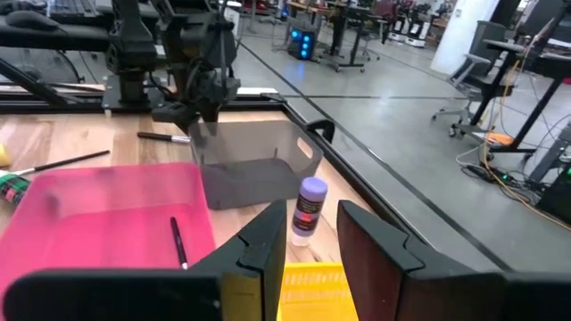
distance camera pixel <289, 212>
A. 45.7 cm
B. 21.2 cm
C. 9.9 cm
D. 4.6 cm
A
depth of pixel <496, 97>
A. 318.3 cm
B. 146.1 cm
A
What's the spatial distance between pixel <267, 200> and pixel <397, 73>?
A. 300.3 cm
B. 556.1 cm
B
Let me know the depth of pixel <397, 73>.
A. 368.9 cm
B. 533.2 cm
B
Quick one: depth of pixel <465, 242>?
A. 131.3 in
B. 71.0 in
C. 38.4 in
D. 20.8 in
B
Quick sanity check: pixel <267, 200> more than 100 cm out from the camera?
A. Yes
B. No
B
